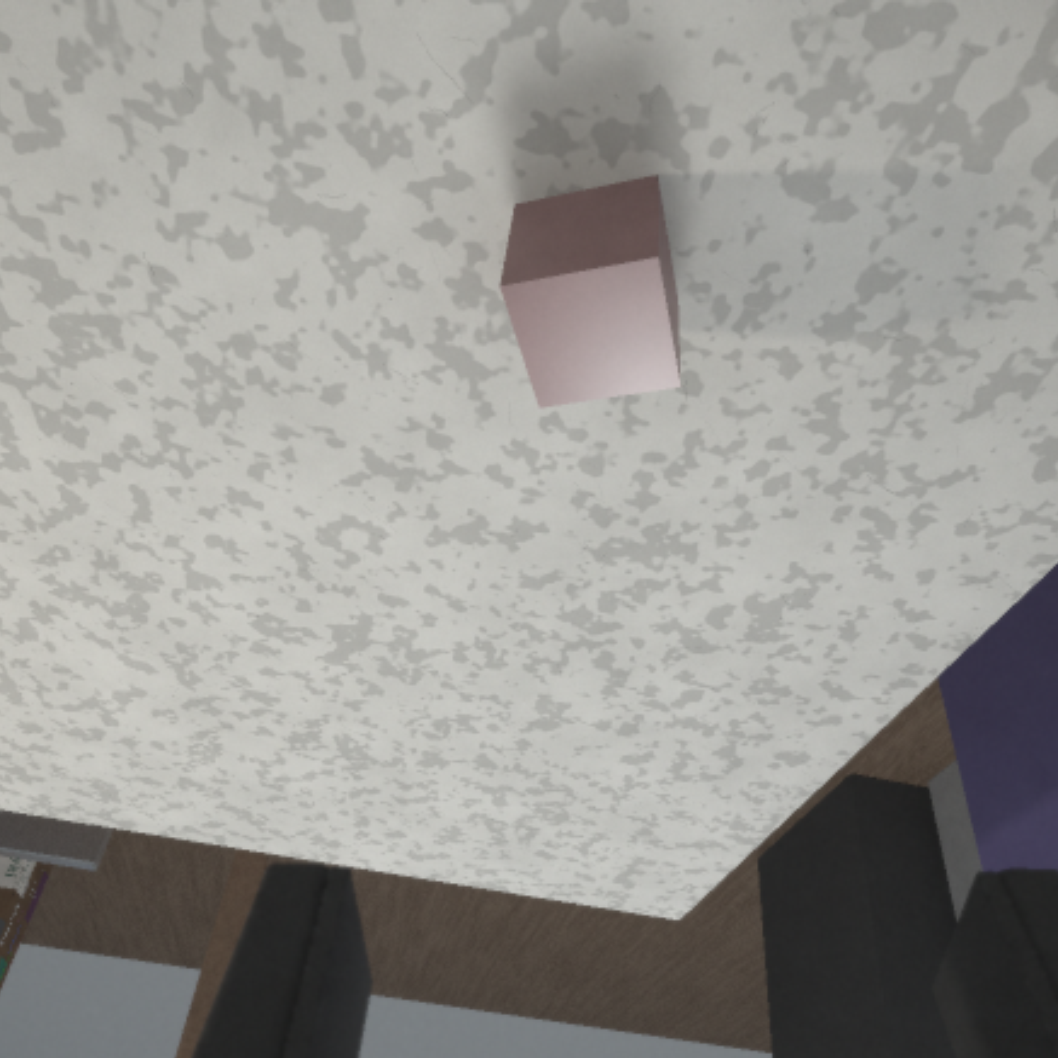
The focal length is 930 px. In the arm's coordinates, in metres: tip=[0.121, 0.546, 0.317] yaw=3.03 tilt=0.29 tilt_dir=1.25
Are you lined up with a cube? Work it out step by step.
Cube: pixel (594, 294)
Going straight down, the gripper lands at: (653, 52)
Error right in the picture ≈ -0.013 m
Error up in the picture ≈ -0.045 m
Picture right, in the arm's axes = (cos(yaw), sin(yaw)) = (cos(3.03), sin(3.03)) = (-0.994, 0.111)
Picture up, in the arm's axes = (-sin(yaw), cos(yaw)) = (-0.111, -0.994)
Move = error right × picture right + error up × picture up = -0.013 × (-0.994, 0.111) + (-0.045) × (-0.111, -0.994) = (0.018, 0.043) m
Goal = tip + move = (0.121, 0.546) + (0.018, 0.043) = (0.139, 0.589) m
Distance to move = √(0.018² + 0.043²) = 0.047 m
Lined up (within 0.02 m)? 0.047 ≥ 0.02, so no
